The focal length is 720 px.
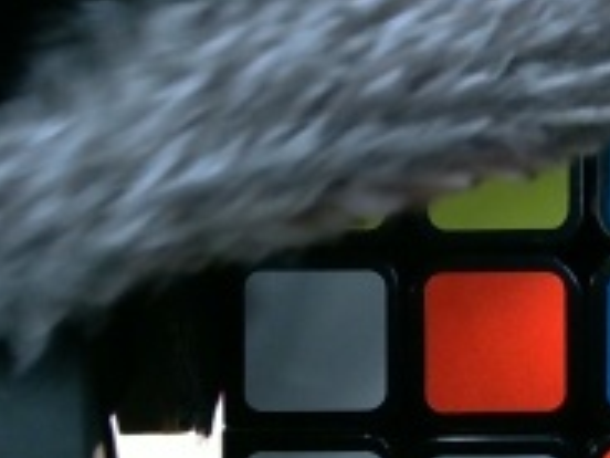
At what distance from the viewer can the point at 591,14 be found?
0.216 feet

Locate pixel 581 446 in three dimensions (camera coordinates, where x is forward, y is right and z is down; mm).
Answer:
(77, 30, 24)

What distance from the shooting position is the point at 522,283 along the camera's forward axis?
0.077 metres

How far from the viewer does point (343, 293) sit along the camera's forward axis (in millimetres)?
80

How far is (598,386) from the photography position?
0.250 feet

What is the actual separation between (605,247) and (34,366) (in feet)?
0.186

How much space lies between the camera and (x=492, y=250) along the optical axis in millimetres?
77

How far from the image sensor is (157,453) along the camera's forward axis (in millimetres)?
227

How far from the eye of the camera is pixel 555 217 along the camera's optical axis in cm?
7.6

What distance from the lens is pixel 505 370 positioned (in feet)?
0.255

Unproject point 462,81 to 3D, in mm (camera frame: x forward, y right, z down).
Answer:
(67, 15, -14)

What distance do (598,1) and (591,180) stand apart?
1.9 centimetres

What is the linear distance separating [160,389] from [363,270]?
0.081 ft

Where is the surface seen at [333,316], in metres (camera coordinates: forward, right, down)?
(0.080, 0.003, 0.009)

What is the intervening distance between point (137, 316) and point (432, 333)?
0.101 ft

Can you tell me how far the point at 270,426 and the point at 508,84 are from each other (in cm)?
4.5

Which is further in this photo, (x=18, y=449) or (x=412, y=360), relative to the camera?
(x=412, y=360)

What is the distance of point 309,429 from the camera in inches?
3.23
